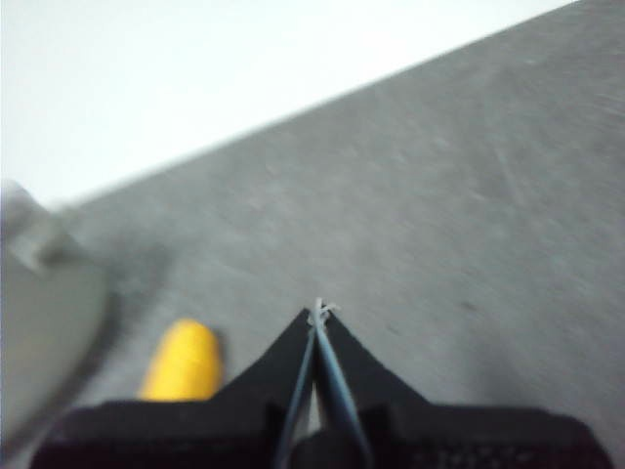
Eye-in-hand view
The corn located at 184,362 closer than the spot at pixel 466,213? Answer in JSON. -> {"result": true}
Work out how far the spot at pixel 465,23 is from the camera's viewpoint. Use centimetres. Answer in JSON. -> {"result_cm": 67.0}
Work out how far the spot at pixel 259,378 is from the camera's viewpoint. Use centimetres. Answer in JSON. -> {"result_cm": 8.7}
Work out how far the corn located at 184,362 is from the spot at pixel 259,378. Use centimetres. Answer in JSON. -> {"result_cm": 24.8}
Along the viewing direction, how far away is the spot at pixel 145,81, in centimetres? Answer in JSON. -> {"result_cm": 70.5}
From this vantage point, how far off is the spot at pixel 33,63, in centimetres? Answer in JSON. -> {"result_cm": 68.4}
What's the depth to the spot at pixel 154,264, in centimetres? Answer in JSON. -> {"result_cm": 50.7}
